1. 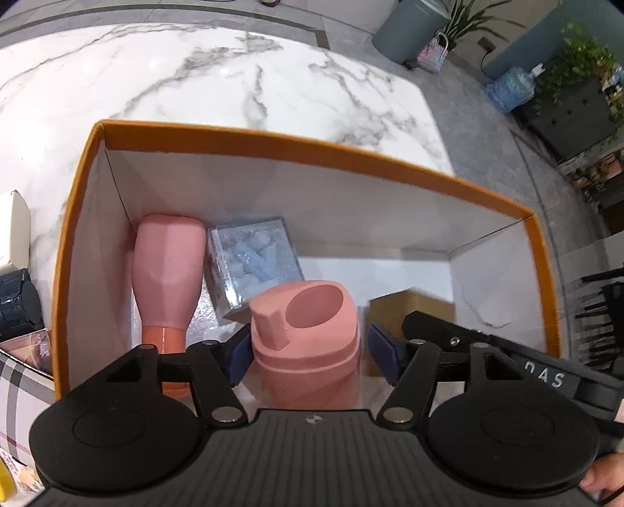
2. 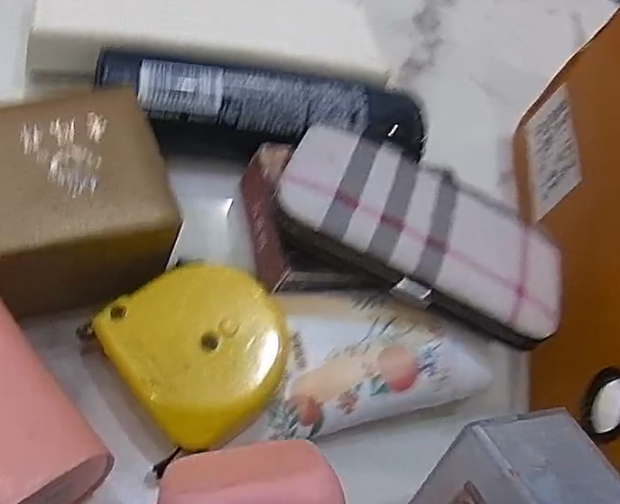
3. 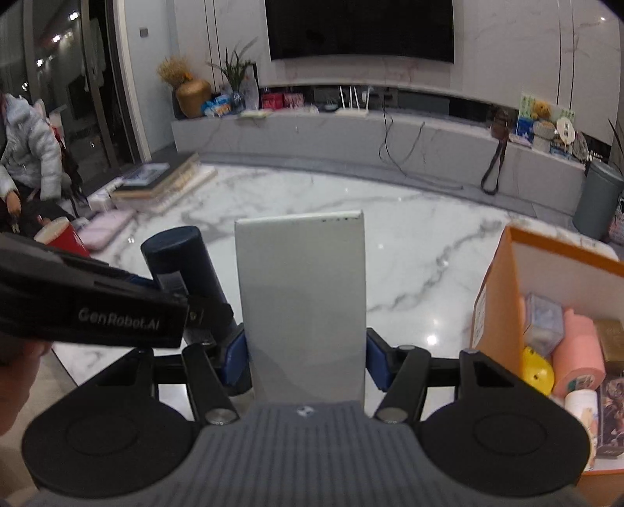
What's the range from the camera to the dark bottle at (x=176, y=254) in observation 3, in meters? 0.145 m.
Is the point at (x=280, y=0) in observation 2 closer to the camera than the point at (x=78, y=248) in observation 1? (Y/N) N.
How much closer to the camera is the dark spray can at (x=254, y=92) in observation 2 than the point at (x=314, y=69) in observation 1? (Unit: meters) 0.052 m.
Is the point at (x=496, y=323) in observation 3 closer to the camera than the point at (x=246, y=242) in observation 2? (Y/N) Y.
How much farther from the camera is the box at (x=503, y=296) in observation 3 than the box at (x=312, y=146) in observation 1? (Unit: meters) 0.072 m.
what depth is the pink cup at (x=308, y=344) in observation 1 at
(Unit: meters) 0.111 m.
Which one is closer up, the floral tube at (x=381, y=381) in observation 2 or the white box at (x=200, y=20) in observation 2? The floral tube.
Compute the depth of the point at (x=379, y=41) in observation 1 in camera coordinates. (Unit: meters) 1.179 m.
